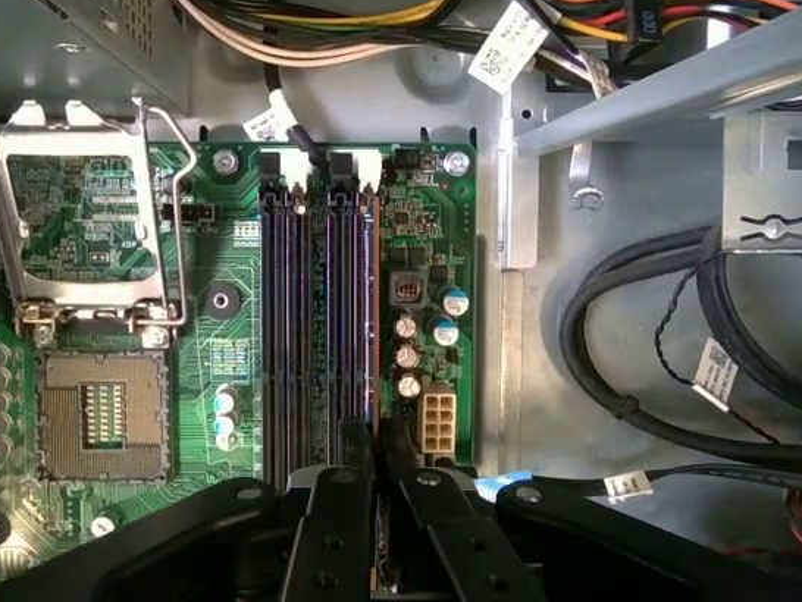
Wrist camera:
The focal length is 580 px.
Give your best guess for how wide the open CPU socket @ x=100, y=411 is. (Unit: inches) I'd put it at 1.6 inches.
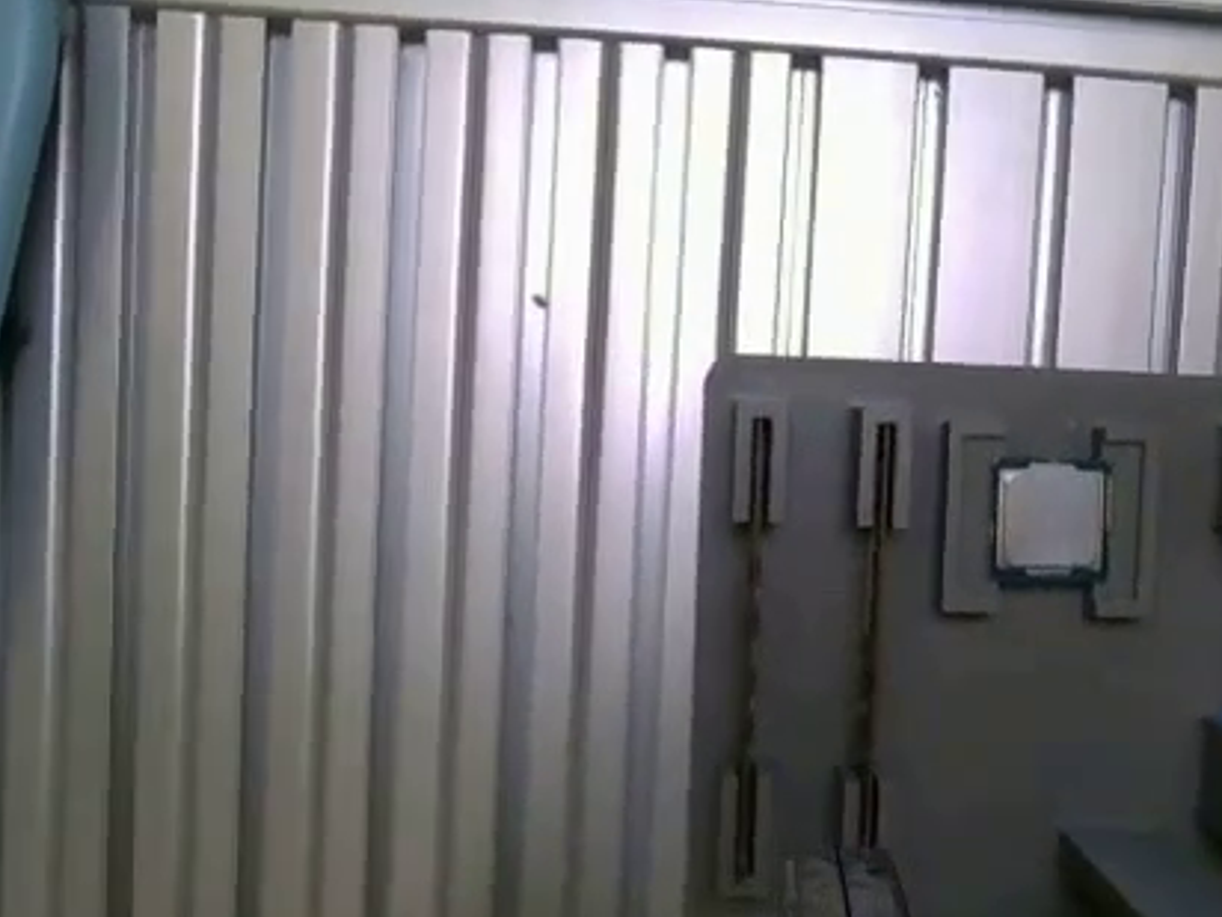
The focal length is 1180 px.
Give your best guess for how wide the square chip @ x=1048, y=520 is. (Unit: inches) I'd put it at 1.3 inches.
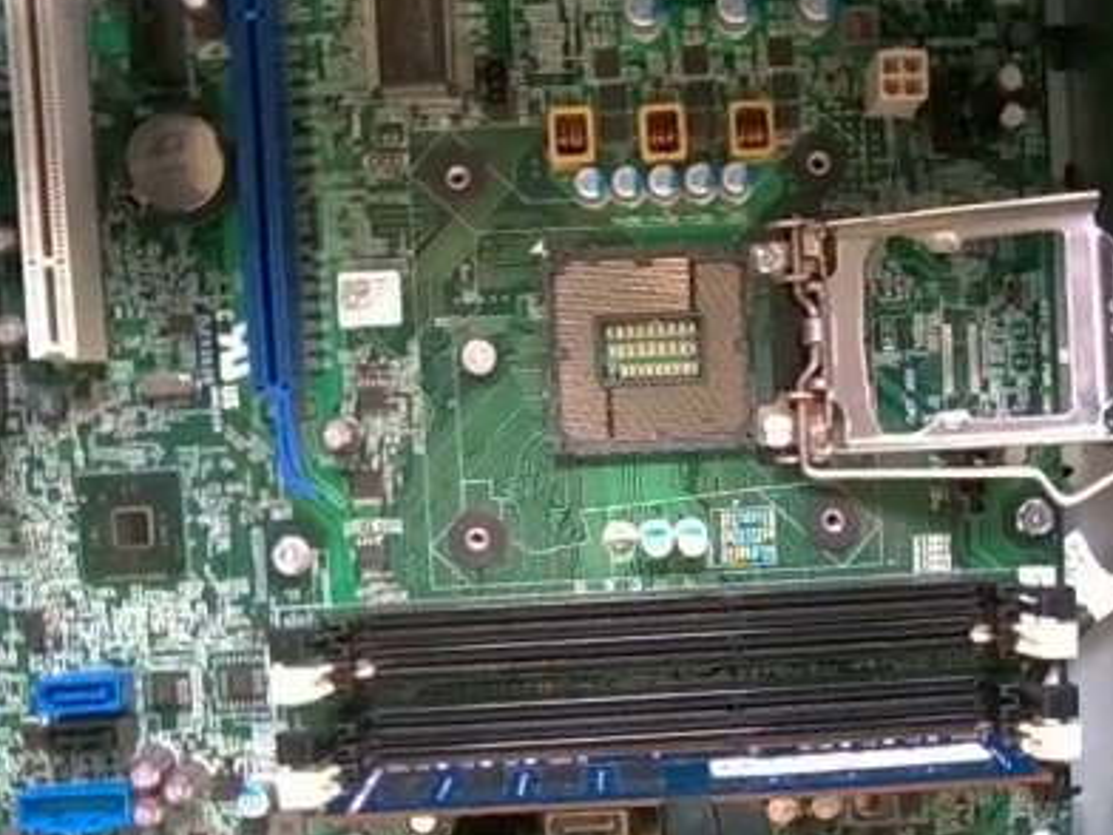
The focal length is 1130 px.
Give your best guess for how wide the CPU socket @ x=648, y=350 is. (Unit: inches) I'd put it at 1.6 inches.
